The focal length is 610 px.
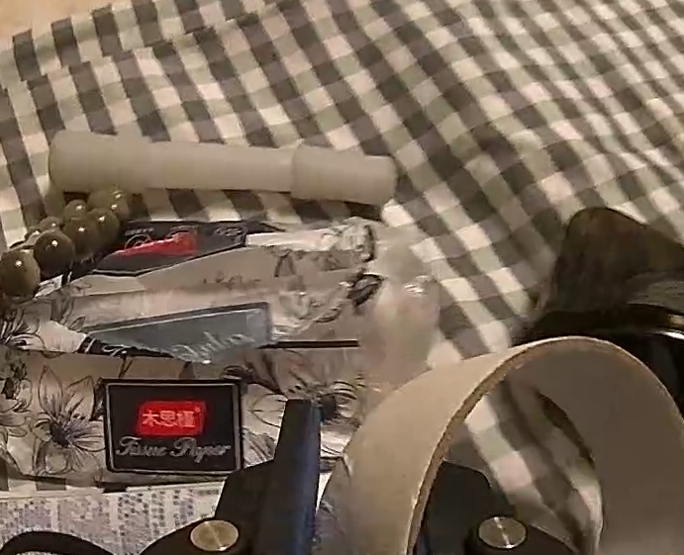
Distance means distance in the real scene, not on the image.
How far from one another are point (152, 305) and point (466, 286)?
9.7 cm

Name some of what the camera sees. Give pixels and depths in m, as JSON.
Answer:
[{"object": "white cylinder", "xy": [216, 169], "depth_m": 0.202}, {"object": "white tape roll", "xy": [632, 428], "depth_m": 0.130}, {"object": "printed leaflet", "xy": [77, 517], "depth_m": 0.138}, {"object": "flowered tissue pack", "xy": [156, 369], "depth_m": 0.148}]

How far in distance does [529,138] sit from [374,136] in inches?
2.28

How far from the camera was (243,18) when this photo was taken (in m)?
0.24

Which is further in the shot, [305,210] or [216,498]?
[305,210]

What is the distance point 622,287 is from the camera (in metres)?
0.15

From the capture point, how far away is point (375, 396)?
15.6 centimetres

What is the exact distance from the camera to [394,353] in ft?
0.51

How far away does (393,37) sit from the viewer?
232 millimetres

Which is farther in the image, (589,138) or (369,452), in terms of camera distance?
(589,138)

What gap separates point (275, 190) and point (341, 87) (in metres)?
0.06

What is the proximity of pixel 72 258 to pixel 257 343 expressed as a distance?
0.05 meters

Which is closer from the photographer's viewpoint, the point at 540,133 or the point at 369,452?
the point at 369,452

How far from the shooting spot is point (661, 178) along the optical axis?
201 mm

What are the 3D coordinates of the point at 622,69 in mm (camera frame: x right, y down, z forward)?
(118, -87, 228)

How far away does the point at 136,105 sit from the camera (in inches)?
8.60

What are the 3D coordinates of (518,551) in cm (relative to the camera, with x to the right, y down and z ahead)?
(2.3, 3.7, 7.4)

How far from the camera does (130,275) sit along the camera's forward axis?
149mm
